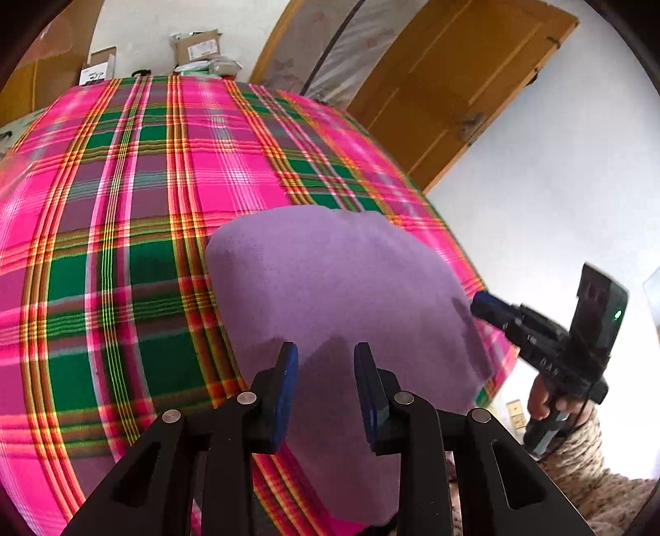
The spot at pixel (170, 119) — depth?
26.4cm.
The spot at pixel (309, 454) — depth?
12.6cm.
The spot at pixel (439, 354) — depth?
18.7cm.
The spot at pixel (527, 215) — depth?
93.7cm.
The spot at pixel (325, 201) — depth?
30.6cm.
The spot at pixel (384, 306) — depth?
18.5cm.
